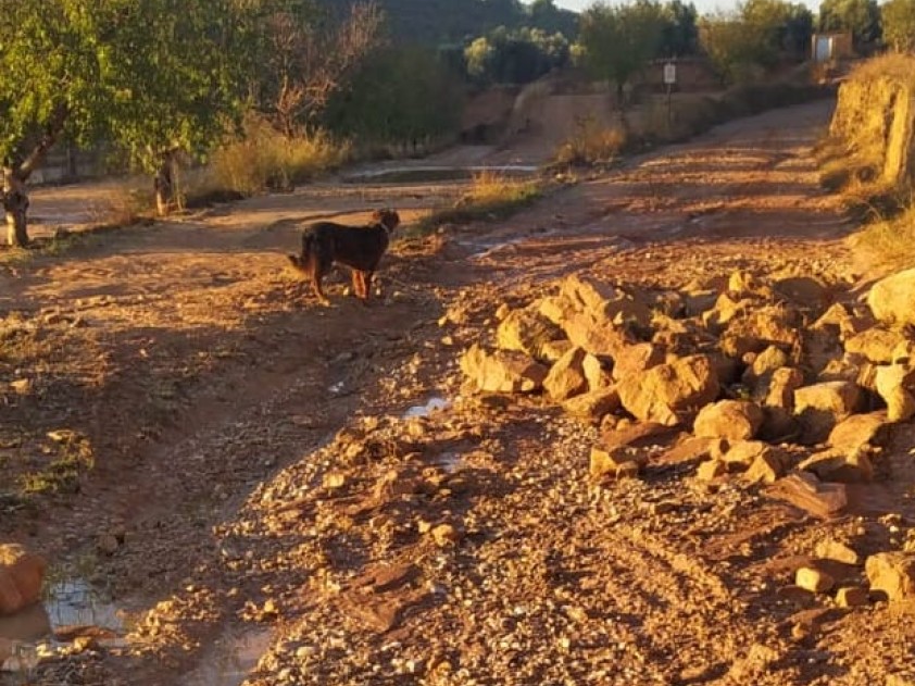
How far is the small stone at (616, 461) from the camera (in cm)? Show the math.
Edge pixels: (588, 463), (642, 465)
Physical size ≈ 34.2 cm
Size in the image = √((642 - 588)² + (465 - 463)²) = 54 px
Focal length ≈ 1100 px
Depth = focal length · physical size / size in the image = 1100 · 34.2 / 54 = 696.7 cm
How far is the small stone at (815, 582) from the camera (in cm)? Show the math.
Edge pixels: (795, 572), (834, 587)
Physical size ≈ 19.3 cm
Size in the image = √((834 - 795)² + (587 - 572)²) = 42 px
Depth = focal length · physical size / size in the image = 1100 · 19.3 / 42 = 505.5 cm
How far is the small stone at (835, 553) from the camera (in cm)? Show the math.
Edge pixels: (815, 548), (860, 558)
Physical size ≈ 22.8 cm
Size in the image = √((860 - 815)² + (558 - 548)²) = 46 px
Depth = focal length · physical size / size in the image = 1100 · 22.8 / 46 = 545.2 cm
